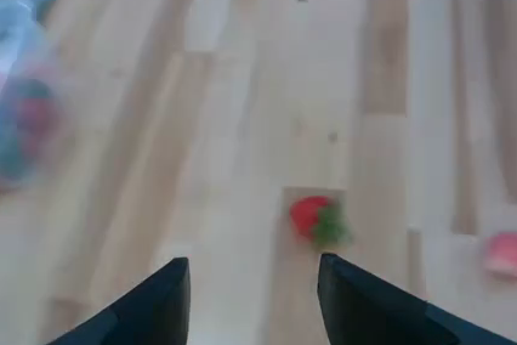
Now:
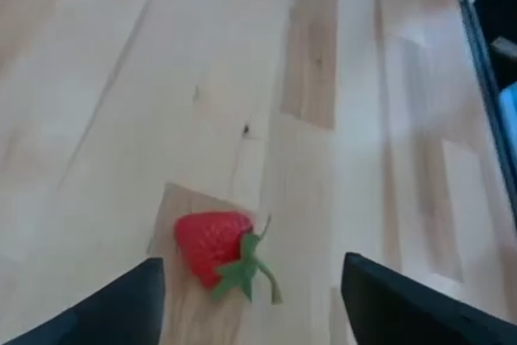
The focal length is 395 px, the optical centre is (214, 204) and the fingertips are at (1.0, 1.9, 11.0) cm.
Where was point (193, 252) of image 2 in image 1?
[300, 223]
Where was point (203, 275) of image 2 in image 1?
[307, 235]
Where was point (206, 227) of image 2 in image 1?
[301, 208]
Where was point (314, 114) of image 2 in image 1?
[388, 107]
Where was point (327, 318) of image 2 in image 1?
[406, 247]
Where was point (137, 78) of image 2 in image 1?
[254, 124]
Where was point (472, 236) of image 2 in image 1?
out of view
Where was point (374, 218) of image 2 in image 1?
[447, 172]
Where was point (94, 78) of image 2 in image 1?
[229, 131]
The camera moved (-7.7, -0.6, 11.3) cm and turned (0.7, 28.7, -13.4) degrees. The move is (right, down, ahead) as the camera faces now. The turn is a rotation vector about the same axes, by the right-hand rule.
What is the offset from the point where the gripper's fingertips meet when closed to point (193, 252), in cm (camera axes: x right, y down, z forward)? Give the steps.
Match in image 1: (300, 223)
Lens distortion: small
Corrected for the turn = (300, 223) rotated by (-0.7, -28.7, 13.4) degrees = (92, 224)
Shift in x = 92 − 193 = -101 px
Pixels from centre = 92 − 214 = -122 px
Depth = (focal length × move right − pixels from centre × move ahead) / shift = (395 × (-7.7) − (-122) × 11.3) / (-101) = (-3041.5 − (-1378.6)) / (-101) = -1662.9 / (-101) = 16.5 cm
Right of the camera = (x − centre x) × depth / focal length = (193 − 214) × 16.5 / 395 = -0.9 cm
Down from the camera = (y − centre y) × depth / focal length = (252 − 204) × 16.5 / 395 = 2.0 cm
Offset = (right, down, depth) − fingertips = (-0.9, 2.0, 16.5) − (1.0, 1.9, 11.0) = (-1.9, 0.1, 5.5) cm
If I closed now, would that point be between the fingertips? no
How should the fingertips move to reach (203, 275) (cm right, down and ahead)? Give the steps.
Match in image 1: (307, 235)
Lens distortion: small
Corrected for the turn = (307, 235) rotated by (-0.7, -28.7, 13.4) degrees = (96, 238)
Shift in x = 96 − 203 = -107 px
Pixels from centre = 96 − 214 = -118 px
Depth = (focal length × move right − pixels from centre × move ahead) / shift = (395 × (-7.7) − (-118) × 11.3) / (-107) = (-3041.5 − (-1333.4)) / (-107) = -1708.1 / (-107) = 16.0 cm
Right of the camera = (x − centre x) × depth / focal length = (203 − 214) × 16.0 / 395 = -0.4 cm
Down from the camera = (y − centre y) × depth / focal length = (275 − 204) × 16.0 / 395 = 2.9 cm
Offset = (right, down, depth) − fingertips = (-0.4, 2.9, 16.0) − (1.0, 1.9, 11.0) = (-1.4, 1.0, 5.0) cm
If I closed now, would that point be between the fingertips? no
